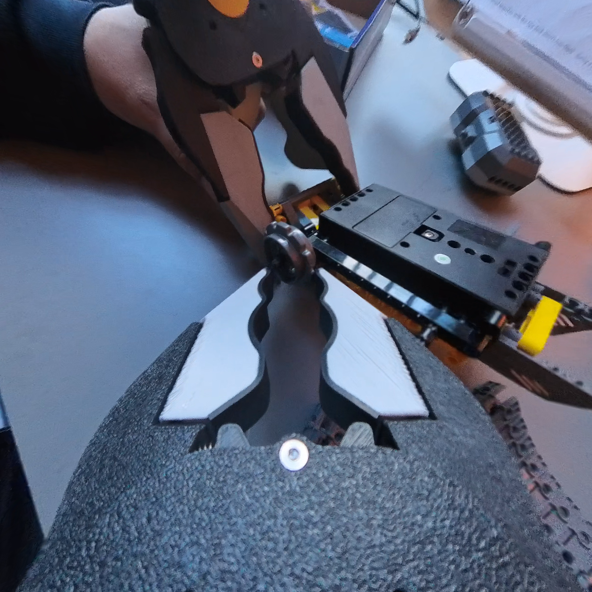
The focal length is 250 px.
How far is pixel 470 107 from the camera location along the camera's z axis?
0.784ft

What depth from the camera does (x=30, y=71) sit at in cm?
15.6

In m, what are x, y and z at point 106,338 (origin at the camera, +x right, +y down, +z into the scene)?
(-0.117, 0.026, 0.153)

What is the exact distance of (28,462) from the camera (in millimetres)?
126

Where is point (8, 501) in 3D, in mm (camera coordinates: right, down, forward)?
(-176, 126, 152)

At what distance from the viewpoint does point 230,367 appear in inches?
2.98

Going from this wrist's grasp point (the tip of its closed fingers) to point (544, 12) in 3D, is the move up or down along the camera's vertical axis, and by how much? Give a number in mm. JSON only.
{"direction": "up", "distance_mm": 220}

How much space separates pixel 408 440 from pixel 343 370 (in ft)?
0.08

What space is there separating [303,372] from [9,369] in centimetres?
16.8

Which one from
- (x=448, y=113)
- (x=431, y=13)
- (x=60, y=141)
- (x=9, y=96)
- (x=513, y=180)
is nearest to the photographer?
(x=9, y=96)

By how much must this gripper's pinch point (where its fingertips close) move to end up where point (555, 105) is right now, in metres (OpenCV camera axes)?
(0.221, -0.148, 0.058)

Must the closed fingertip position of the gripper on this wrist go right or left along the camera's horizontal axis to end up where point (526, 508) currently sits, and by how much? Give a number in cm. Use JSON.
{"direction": "right", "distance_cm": 4.4}

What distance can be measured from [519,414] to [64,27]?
349 mm

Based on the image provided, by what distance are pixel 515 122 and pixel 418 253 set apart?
9.64 inches

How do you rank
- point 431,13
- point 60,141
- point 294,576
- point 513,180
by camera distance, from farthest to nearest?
point 431,13, point 513,180, point 60,141, point 294,576

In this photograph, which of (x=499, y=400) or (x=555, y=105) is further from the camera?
(x=555, y=105)

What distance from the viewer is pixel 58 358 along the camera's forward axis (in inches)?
5.71

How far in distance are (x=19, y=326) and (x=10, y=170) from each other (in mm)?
130

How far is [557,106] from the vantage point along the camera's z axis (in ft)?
0.69

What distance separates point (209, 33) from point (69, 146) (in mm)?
168

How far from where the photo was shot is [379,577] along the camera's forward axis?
0.04 metres

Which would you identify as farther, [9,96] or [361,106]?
[361,106]

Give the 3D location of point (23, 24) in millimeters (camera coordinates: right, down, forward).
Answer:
(-157, -157, 143)

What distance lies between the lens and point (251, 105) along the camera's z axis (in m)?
0.15

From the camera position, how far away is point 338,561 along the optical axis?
0.04 metres

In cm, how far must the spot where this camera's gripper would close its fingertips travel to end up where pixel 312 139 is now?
9.5
